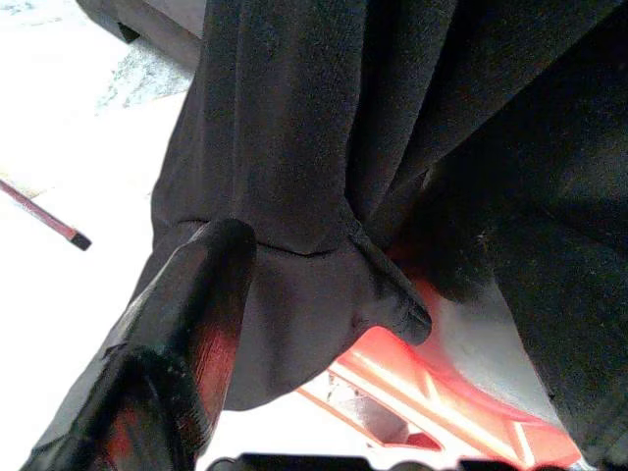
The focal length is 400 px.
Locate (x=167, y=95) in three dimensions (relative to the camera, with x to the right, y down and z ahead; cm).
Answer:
(-31.0, -28.5, 83.4)

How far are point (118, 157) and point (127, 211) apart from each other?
0.119m

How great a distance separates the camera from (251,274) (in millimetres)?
94

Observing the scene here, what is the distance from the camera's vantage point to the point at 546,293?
0.079 metres

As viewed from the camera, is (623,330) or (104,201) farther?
(104,201)

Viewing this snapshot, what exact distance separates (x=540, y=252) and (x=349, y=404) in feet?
2.138

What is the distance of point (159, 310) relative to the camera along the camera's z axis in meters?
0.061

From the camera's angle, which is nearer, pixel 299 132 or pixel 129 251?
pixel 299 132

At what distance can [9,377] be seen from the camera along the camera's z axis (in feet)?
2.069

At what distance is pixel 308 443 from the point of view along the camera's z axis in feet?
2.108

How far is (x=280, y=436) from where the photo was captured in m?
0.641

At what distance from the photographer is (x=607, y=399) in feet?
0.204

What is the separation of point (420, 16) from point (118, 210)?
30.43 inches

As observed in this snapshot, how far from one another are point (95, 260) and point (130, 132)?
0.268 meters

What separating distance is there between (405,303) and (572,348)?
82 millimetres

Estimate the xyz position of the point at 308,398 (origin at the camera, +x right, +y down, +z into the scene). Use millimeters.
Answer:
(-8, 278, 649)

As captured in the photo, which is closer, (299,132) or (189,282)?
(189,282)

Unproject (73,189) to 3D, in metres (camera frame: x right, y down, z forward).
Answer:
(-0.456, -0.077, 0.745)

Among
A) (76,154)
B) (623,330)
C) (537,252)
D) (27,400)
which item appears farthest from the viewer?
(76,154)

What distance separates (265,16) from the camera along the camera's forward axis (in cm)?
7.5

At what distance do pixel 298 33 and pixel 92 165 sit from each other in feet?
2.688

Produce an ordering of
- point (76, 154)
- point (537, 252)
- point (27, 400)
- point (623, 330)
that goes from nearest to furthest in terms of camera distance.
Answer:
point (623, 330) < point (537, 252) < point (27, 400) < point (76, 154)

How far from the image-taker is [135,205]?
74.7 centimetres
